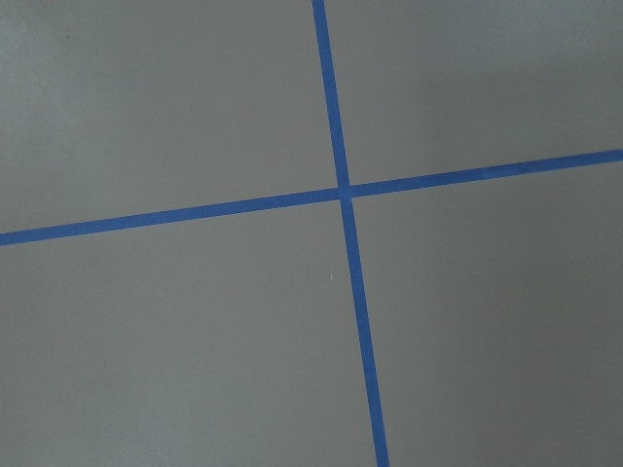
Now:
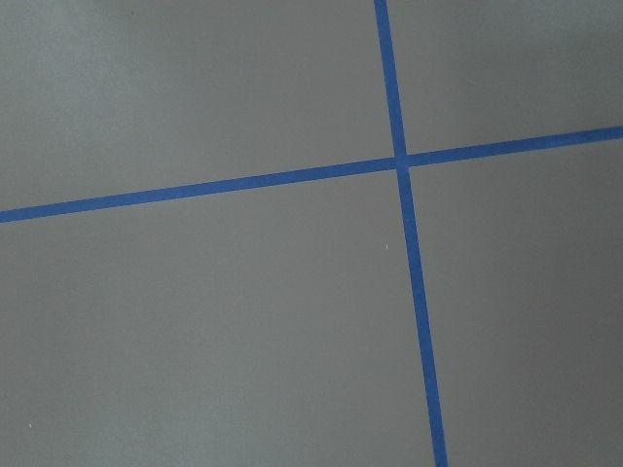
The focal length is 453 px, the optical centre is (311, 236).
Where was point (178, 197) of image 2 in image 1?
[118, 227]
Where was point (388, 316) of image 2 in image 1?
[333, 345]
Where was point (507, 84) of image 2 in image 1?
[445, 117]
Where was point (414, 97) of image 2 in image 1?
[356, 129]
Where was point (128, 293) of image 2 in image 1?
[65, 328]
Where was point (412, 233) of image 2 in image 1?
[355, 263]
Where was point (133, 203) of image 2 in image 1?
[71, 235]
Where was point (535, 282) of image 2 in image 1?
[473, 308]
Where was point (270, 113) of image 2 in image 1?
[213, 142]
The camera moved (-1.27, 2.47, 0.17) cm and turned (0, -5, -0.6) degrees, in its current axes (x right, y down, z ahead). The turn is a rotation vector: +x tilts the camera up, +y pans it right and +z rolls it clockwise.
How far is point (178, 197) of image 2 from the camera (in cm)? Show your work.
In image 1: (118, 227)
Lens distortion: small
Corrected for the turn = (118, 227) rotated by (0, 5, 0.6) degrees = (163, 226)
Disparity in y = 226 - 197 = 29 px
Pixels from centre = 226 - 236 = -10 px
Depth = (focal length * move down - pixels from centre * move ahead) / disparity = (453 * 2.47 - (-10) * 0.17) / 29 = (1118.91 - (-1.7)) / 29 = 1120.61 / 29 = 38.6 cm
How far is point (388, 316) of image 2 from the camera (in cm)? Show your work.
In image 1: (333, 345)
Lens distortion: small
Corrected for the turn = (333, 345) rotated by (0, 5, 0.6) degrees = (372, 346)
Disparity in y = 346 - 316 = 30 px
Pixels from centre = 346 - 236 = 110 px
Depth = (focal length * move down - pixels from centre * move ahead) / disparity = (453 * 2.47 - 110 * 0.17) / 30 = (1118.91 - 18.7) / 30 = 1100.21 / 30 = 36.7 cm
